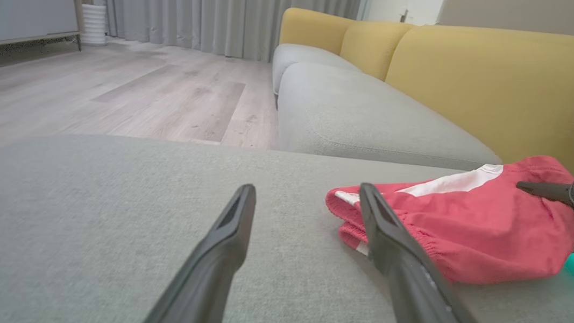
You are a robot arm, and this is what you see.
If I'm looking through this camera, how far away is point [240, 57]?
Roughly 336.8 cm.
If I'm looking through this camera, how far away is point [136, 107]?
Roughly 142.4 cm.
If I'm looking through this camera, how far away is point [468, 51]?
Roughly 90.8 cm.
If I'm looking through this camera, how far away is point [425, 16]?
Roughly 174.2 cm.
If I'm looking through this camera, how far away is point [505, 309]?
Roughly 18.4 cm.
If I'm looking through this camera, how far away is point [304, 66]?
Roughly 132.4 cm.
